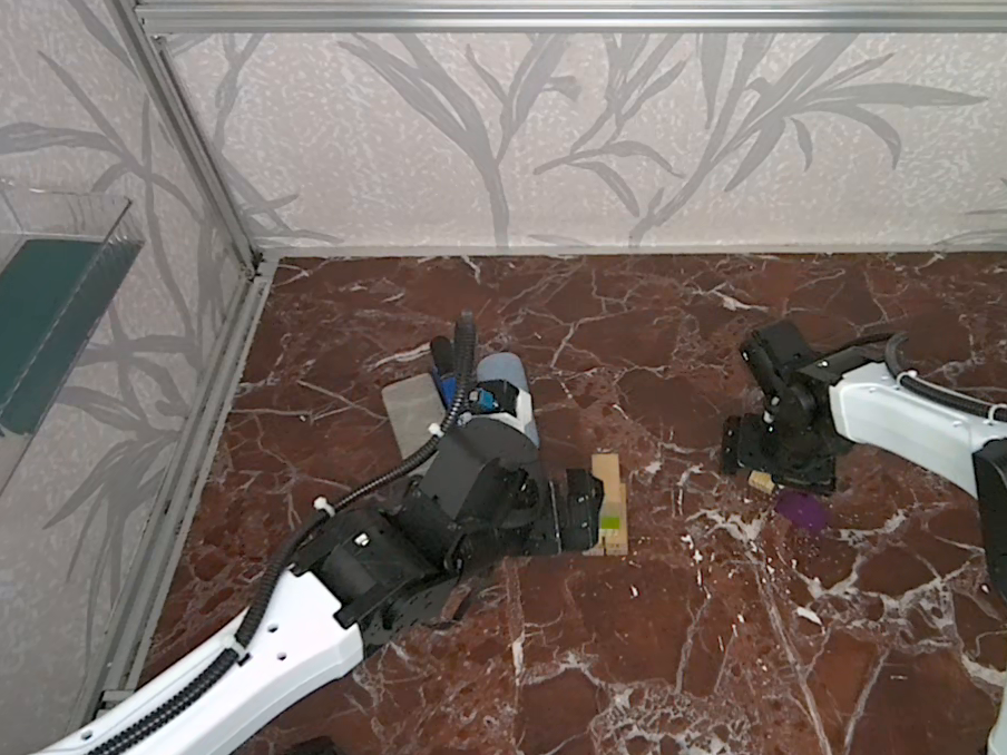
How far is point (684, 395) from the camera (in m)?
1.082
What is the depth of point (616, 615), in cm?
89.6
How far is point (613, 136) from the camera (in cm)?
113.4
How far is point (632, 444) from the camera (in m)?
1.032
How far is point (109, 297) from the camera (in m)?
0.755
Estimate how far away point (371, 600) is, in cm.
50.4
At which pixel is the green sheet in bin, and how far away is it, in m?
(5, 363), 0.639 m
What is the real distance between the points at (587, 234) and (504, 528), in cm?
69.3
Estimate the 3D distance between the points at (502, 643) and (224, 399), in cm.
51.8
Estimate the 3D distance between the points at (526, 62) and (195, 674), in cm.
80.0
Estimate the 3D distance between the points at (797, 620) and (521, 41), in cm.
75.1
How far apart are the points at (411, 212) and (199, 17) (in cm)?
37.6
